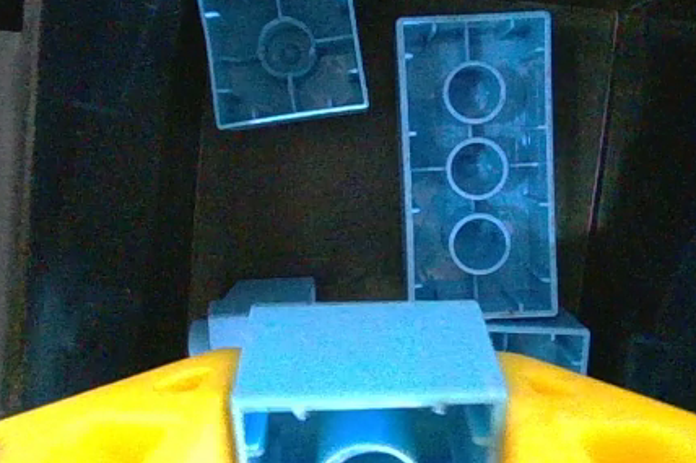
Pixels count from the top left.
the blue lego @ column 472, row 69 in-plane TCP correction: Right by 2.2 cm; up by 2.7 cm.
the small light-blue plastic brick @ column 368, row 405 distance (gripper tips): 2.4 cm.
